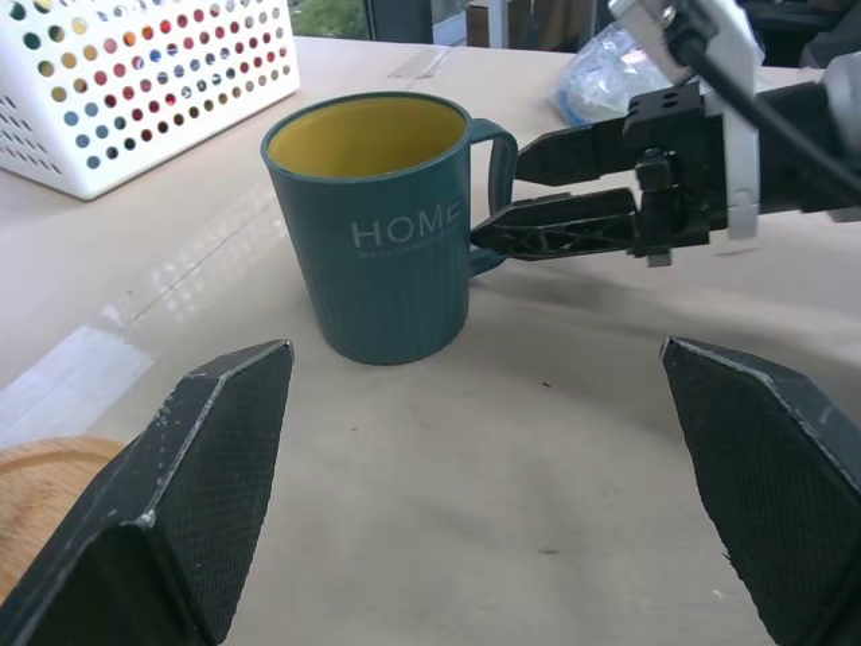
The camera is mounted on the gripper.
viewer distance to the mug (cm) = 19.2
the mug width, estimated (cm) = 7.2
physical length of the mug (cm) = 11.6
